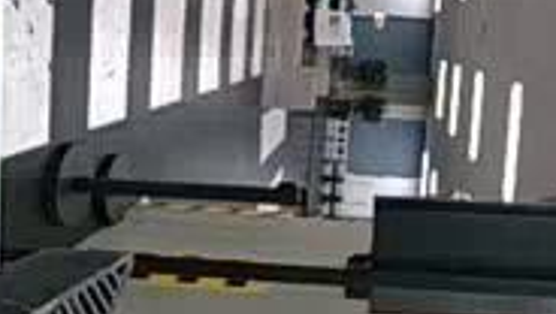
<question>What's nearer the camera in this picture, the spot at (219, 116) or the spot at (116, 76)? Answer in a sentence.</question>
<answer>When the spot at (219, 116) and the spot at (116, 76) are compared by distance to the camera, the closer is the spot at (116, 76).</answer>
<question>Estimate depth: the spot at (116, 52). Report lengths in cm. Answer in a sentence.</question>
<answer>In this image, the depth of the spot at (116, 52) is roughly 298 centimeters.</answer>
<question>Of the spot at (397, 140) and the spot at (551, 282), which one is farther from the camera? Answer in a sentence.</question>
<answer>Comparing the spot at (551, 282) with the spot at (397, 140), the object at greater depth is the spot at (397, 140).</answer>
<question>what depth is the spot at (231, 155) at
Report lengths in cm. Answer in a sentence.</question>
<answer>Along the camera's viewing axis, the spot at (231, 155) is 567 centimeters out.</answer>
<question>How far into the scene is the spot at (345, 116), counting from the camera? Report lengths in cm. Answer in a sentence.</question>
<answer>From the viewpoint of this photo, the spot at (345, 116) is 1242 centimeters away.</answer>
<question>I need the actual distance from the spot at (231, 155) to the spot at (116, 52), not the on-screen one. Report lengths in cm. Answer in a sentence.</question>
<answer>The 3D distance between the spot at (231, 155) and the spot at (116, 52) comes to 275 centimeters.</answer>
<question>What is the Euclidean distance between the spot at (345, 116) and the spot at (116, 76)? Report lengths in cm. Answer in a sentence.</question>
<answer>Between the spot at (345, 116) and the spot at (116, 76), the distance is 963 centimeters.</answer>
